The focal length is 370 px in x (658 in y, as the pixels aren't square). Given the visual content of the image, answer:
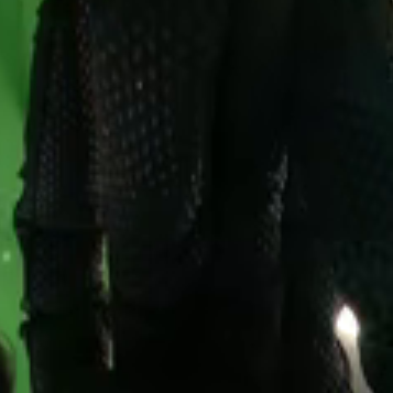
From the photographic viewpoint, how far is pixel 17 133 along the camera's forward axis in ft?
3.162

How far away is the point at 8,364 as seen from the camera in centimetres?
60.7

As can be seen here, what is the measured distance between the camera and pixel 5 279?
99.9 centimetres

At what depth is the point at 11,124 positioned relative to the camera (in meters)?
0.950

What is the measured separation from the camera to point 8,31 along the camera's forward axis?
915 millimetres

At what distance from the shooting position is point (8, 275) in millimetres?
1004
